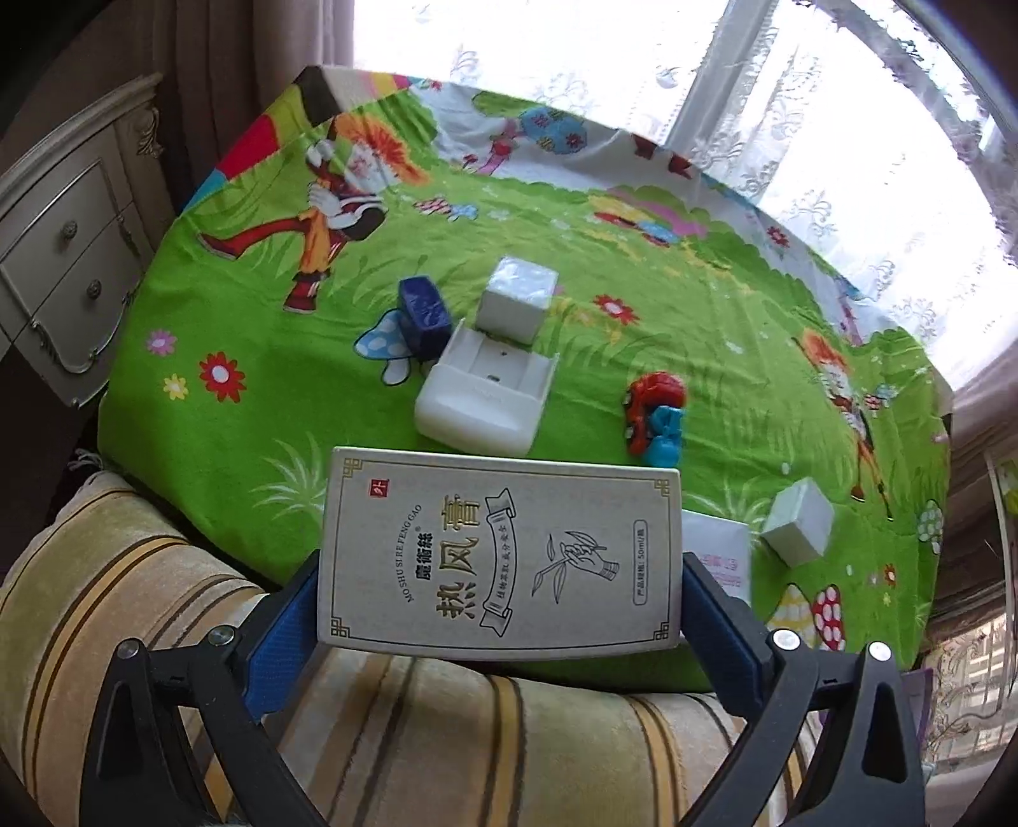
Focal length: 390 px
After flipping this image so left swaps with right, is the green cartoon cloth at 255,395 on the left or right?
right
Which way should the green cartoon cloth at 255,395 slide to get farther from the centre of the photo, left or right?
left
